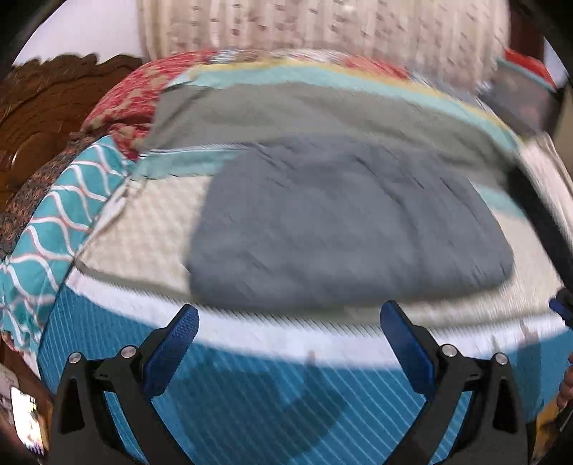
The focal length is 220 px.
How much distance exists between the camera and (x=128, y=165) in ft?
1.561

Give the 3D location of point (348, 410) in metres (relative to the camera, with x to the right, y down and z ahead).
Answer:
(0.066, 0.177, 0.179)

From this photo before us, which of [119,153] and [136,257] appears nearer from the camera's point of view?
[136,257]

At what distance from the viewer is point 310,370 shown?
211 mm

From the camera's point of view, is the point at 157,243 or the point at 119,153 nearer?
the point at 157,243

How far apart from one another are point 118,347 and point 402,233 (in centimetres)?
39.5

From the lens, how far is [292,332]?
0.238 metres

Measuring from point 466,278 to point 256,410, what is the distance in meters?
0.286

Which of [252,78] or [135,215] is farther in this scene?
[252,78]

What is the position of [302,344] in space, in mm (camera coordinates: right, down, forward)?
(17, 112, 230)

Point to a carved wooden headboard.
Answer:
(43, 118)

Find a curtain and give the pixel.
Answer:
(321, 25)

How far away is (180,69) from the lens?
474 mm

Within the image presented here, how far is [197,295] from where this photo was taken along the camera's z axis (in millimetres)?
222

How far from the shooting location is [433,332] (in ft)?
0.740

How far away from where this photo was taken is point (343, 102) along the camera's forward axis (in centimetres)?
46.6

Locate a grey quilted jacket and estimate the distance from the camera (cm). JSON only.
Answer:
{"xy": [344, 222], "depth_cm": 23.4}

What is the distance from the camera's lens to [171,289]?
0.918ft

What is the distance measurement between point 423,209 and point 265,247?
0.666ft

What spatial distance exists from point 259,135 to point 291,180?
0.241 metres
